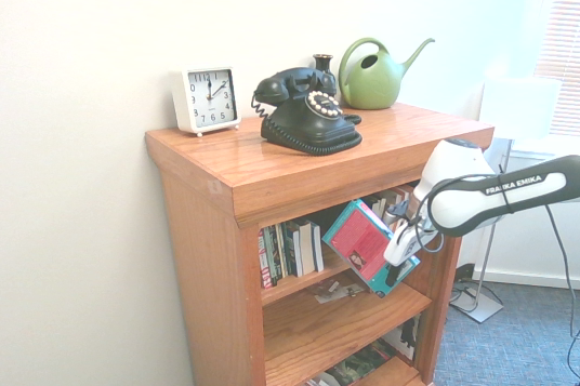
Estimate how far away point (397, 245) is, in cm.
84.4
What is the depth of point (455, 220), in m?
0.710
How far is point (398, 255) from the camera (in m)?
0.847
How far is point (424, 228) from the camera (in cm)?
87.0
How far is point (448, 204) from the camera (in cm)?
71.1
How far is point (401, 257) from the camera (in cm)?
84.6
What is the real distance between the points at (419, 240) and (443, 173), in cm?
15.2
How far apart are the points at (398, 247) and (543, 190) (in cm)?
29.1
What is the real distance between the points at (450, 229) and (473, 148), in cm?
16.8
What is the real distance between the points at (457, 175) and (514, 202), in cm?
16.2
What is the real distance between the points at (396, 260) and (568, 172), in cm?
34.6
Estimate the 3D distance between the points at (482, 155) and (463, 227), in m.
0.167
